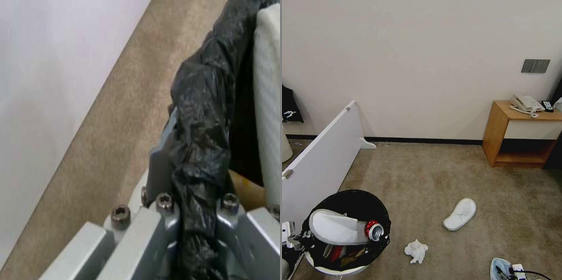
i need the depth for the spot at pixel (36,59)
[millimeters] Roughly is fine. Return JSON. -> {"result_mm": 311}
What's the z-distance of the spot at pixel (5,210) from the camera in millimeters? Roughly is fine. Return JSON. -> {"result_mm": 374}
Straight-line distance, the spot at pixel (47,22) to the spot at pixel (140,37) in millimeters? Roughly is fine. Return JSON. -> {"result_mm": 470}
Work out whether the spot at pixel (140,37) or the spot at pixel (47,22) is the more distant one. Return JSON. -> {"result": "spot at pixel (140,37)"}
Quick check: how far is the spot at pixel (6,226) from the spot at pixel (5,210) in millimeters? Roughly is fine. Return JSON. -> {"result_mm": 32}
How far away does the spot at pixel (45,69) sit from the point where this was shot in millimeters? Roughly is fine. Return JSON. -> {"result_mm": 336}
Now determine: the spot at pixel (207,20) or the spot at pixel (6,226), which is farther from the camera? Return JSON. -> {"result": "spot at pixel (207,20)"}
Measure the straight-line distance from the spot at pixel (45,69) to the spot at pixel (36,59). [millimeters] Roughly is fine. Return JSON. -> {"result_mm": 25}
